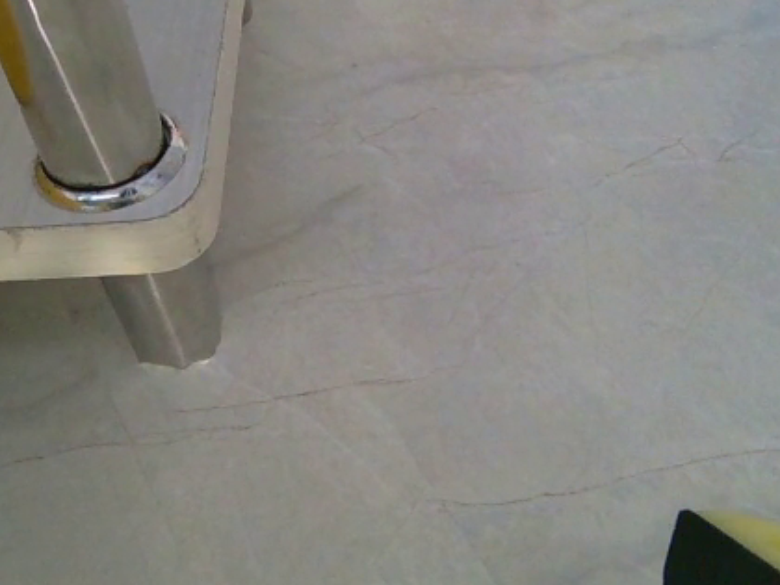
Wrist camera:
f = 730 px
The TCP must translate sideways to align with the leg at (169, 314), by 3.2 cm left.
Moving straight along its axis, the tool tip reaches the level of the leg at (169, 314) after 8.6 cm.
